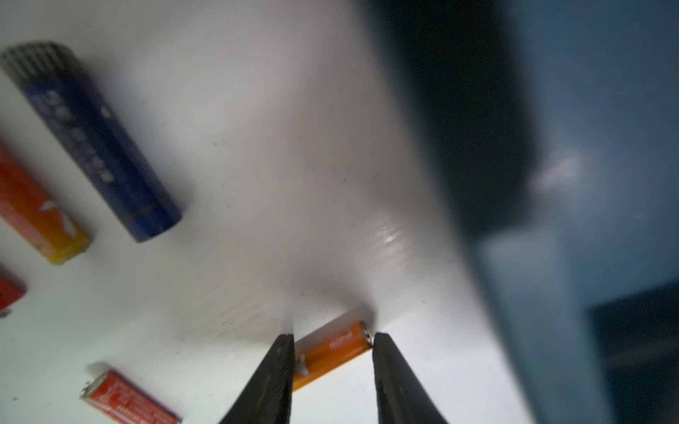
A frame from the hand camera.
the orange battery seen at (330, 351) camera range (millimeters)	96
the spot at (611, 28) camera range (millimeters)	63
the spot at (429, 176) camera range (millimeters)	77
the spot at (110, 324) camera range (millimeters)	90
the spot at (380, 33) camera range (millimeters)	62
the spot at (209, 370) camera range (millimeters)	101
